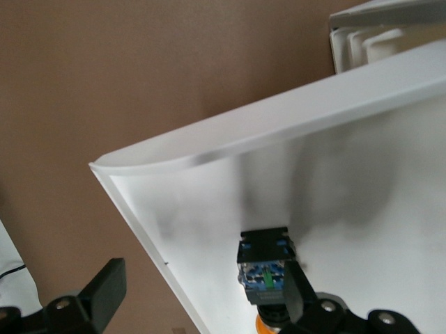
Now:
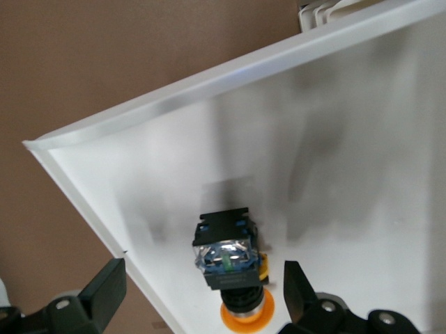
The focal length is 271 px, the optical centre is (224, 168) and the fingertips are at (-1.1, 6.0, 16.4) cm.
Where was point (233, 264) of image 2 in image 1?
[274, 282]
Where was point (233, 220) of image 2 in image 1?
[274, 240]
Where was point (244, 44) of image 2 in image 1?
[275, 63]
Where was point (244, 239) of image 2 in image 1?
[286, 259]
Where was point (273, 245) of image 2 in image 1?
[308, 260]
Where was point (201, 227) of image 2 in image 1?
[242, 244]
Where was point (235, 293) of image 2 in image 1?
[273, 308]
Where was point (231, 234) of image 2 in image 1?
[274, 253]
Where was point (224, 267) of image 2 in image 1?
[266, 284]
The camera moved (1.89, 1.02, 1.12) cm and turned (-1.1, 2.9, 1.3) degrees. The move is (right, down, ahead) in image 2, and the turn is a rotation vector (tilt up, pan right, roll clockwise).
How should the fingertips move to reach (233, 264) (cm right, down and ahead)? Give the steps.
Match in image 1: (274, 282)
Lens distortion: small
With the camera's turn undone = (274, 282) rotated by (1.1, -2.9, -1.3) degrees = (262, 274)
Disparity in x = 262 - 233 = 29 px
Pixels from centre = 262 - 224 = 38 px
Depth = (focal length * move right - pixels from centre * move ahead) / disparity = (271 * 1.89 - 38 * 1.12) / 29 = (512.19 - 42.56) / 29 = 469.63 / 29 = 16.2 cm
Right of the camera = (x - centre x) * depth / focal length = (233 - 224) * 16.2 / 271 = 0.5 cm
Down from the camera = (y - centre y) * depth / focal length = (264 - 168) * 16.2 / 271 = 5.7 cm
From the fingertips = (right, down, depth) - fingertips = (0.5, 5.7, 16.2) - (-1.1, 6.0, 16.4) = (1.6, -0.3, -0.2) cm
Would the fingertips close on that exact spot? yes
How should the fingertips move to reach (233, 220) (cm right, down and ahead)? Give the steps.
Match in image 1: (274, 240)
Lens distortion: small
With the camera's turn undone = (274, 240) rotated by (1.1, -2.9, -1.3) degrees = (261, 233)
Disparity in x = 261 - 233 = 28 px
Pixels from centre = 261 - 224 = 37 px
Depth = (focal length * move right - pixels from centre * move ahead) / disparity = (271 * 1.89 - 37 * 1.12) / 28 = (512.19 - 41.44) / 28 = 470.75 / 28 = 16.8 cm
Right of the camera = (x - centre x) * depth / focal length = (233 - 224) * 16.8 / 271 = 0.6 cm
Down from the camera = (y - centre y) * depth / focal length = (220 - 168) * 16.8 / 271 = 3.2 cm
From the fingertips = (right, down, depth) - fingertips = (0.6, 3.2, 16.8) - (-1.1, 6.0, 16.4) = (1.7, -2.8, 0.4) cm
Would the fingertips close on that exact spot? no
